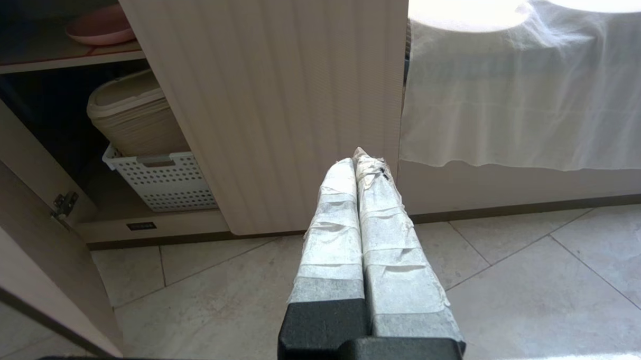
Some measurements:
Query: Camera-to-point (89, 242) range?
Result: 90.3 cm.
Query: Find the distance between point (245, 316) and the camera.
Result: 76.3 cm.
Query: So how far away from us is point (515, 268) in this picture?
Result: 75.8 cm.
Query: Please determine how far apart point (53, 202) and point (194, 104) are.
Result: 49.6 cm.
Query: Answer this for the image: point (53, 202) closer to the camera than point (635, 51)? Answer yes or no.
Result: No.
